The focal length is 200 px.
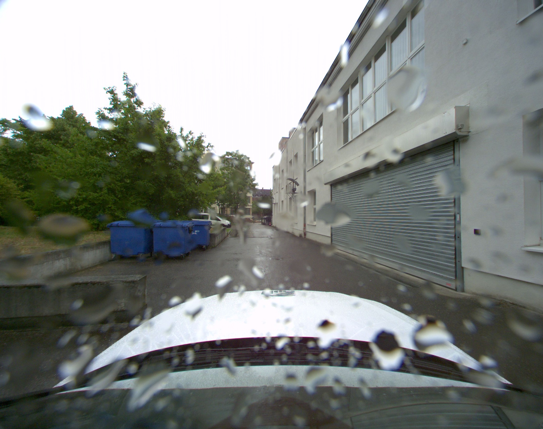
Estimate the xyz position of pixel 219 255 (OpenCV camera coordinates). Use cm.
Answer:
(-224, 165, 810)

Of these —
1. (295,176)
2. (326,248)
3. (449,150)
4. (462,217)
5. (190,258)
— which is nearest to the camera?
(462,217)

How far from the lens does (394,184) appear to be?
19.9 ft

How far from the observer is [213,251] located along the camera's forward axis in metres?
9.00

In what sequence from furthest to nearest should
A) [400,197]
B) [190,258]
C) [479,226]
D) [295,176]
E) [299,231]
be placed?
[295,176] → [299,231] → [190,258] → [400,197] → [479,226]

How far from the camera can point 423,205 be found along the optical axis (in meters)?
5.12

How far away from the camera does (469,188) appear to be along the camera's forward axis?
4088mm

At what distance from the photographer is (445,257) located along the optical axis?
4.54m

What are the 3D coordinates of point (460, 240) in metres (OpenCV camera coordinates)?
(3.87, 0.57, 4.24)

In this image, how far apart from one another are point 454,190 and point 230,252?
24.8 ft

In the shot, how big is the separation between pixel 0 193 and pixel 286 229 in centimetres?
1819

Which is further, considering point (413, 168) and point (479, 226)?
point (413, 168)

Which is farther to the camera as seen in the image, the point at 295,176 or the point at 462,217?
the point at 295,176

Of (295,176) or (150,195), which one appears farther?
(295,176)

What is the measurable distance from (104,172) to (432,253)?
1339 centimetres

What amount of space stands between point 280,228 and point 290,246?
13.7 metres

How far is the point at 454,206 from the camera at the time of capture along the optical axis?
4.34m

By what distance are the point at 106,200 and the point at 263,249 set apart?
8.17 meters

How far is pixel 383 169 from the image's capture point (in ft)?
21.4

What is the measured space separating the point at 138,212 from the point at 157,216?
1260 millimetres

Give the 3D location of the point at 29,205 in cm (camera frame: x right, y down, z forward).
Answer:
(-1143, -36, 944)

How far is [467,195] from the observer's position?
13.5ft

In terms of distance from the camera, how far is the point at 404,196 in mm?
5718
